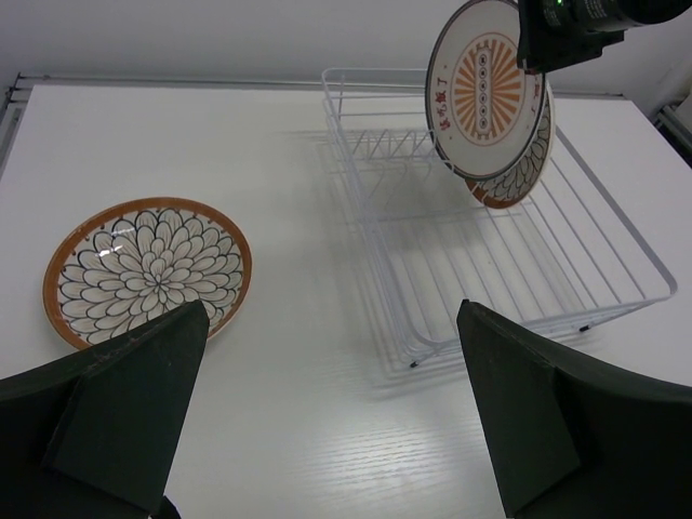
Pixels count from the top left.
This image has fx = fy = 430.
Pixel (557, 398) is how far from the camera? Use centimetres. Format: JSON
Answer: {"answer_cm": 8.2}
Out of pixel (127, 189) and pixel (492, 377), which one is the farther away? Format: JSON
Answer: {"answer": "pixel (127, 189)"}
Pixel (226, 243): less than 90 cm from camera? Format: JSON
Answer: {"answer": true}
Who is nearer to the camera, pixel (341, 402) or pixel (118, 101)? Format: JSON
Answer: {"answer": "pixel (341, 402)"}
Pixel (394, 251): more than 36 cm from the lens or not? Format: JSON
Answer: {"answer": true}
